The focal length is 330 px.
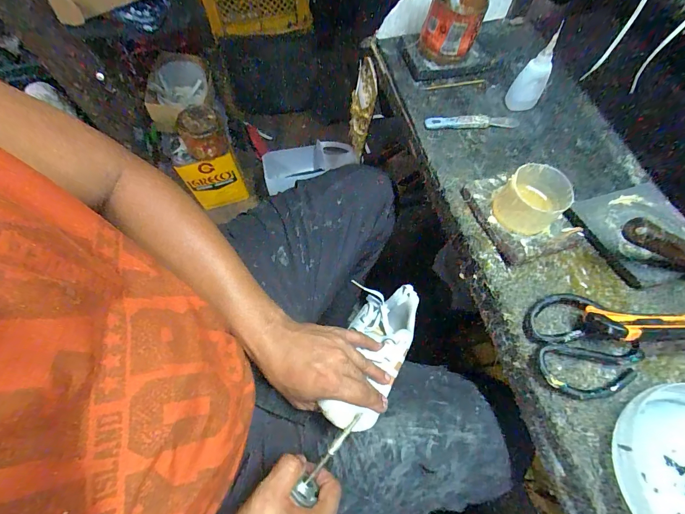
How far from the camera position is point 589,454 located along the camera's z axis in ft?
0.992

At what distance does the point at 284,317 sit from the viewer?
1.188 ft

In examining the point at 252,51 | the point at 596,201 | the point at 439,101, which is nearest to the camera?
the point at 596,201

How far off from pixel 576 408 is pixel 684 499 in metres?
0.099

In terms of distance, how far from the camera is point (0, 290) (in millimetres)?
174

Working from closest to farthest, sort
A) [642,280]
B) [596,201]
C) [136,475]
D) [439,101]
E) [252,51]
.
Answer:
[136,475], [642,280], [596,201], [439,101], [252,51]

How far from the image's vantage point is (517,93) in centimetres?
47.4

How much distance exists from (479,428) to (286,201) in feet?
1.277

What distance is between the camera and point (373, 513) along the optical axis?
0.354 meters

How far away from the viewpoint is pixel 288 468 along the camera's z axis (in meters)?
0.298

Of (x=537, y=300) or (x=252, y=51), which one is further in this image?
(x=252, y=51)

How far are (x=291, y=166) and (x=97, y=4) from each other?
0.538 metres

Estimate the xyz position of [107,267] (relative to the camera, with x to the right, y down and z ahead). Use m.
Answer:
(-0.185, 0.008, 0.261)

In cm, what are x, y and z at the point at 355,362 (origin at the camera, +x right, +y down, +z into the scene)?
(1.4, 11.4, 35.7)

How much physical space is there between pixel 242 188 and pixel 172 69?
0.364 m

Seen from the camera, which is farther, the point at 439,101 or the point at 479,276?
the point at 439,101

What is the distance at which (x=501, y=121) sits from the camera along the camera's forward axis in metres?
0.484

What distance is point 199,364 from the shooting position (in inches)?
11.25

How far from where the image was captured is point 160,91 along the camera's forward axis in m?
0.888

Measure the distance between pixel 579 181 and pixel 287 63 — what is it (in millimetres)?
931

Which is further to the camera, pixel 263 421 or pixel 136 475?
pixel 263 421

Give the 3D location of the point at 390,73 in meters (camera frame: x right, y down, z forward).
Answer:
(0.079, -0.302, 0.544)

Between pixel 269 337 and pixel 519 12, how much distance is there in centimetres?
65.6
